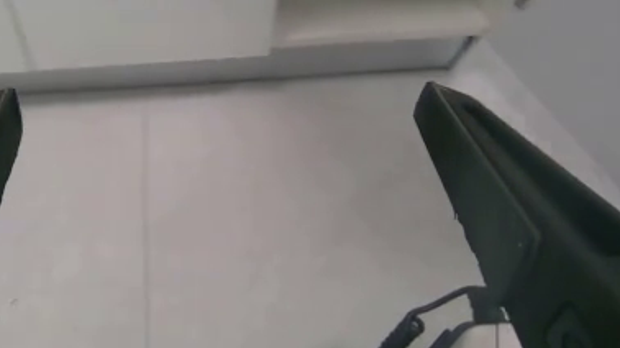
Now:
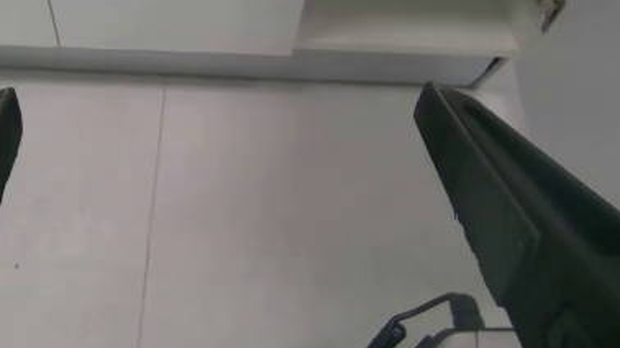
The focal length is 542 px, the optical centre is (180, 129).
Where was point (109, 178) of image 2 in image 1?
[98, 199]
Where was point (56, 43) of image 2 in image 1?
[29, 67]
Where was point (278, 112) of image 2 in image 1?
[260, 113]
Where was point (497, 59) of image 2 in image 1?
[471, 38]
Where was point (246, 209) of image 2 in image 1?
[240, 215]
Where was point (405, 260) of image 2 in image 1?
[404, 248]
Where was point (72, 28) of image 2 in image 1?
[45, 50]
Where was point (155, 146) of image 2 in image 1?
[141, 161]
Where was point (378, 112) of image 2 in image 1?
[359, 102]
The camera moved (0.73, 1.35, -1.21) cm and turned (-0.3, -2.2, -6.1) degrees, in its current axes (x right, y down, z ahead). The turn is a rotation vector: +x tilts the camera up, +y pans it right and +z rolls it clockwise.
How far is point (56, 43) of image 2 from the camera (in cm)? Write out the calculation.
Match in image 1: (29, 67)
Lens distortion: small
Corrected for the turn = (29, 67) rotated by (0.3, 2.2, 6.1) degrees = (59, 50)
Shift in y = 50 − 43 = 7 px, too small to triangulate
Estimated depth ≈ 88.7 cm
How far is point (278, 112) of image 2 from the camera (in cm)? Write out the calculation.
Match in image 1: (260, 113)
Lens distortion: small
Corrected for the turn = (260, 113) rotated by (0.3, 2.2, 6.1) degrees = (283, 120)
Shift in y = 120 − 112 = 8 px, too small to triangulate
Estimated depth ≈ 94.7 cm
